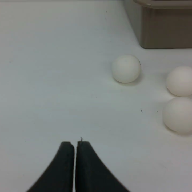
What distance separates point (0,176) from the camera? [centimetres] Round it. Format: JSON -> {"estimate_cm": 23}
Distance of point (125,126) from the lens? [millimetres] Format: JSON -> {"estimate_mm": 293}
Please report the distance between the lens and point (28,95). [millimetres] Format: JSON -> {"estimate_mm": 316}
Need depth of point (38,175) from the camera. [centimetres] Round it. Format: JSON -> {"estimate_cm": 24}
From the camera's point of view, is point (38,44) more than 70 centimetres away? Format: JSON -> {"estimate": false}
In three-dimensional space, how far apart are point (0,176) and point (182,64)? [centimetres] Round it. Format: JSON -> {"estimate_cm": 31}
